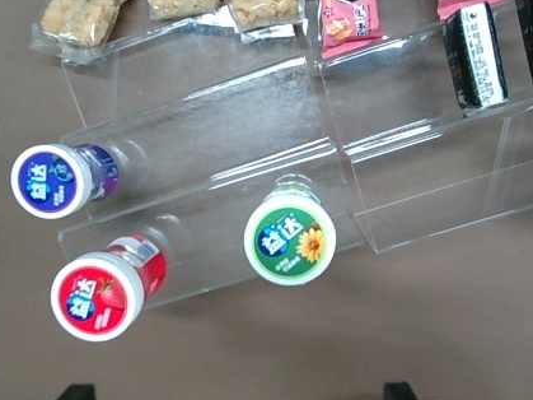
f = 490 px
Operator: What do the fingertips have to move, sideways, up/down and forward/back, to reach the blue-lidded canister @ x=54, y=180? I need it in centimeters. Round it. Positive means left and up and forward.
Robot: (+15, +6, +21)
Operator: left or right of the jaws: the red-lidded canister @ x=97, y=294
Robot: left
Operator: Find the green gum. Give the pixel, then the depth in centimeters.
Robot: x=290, y=240, 29 centimeters
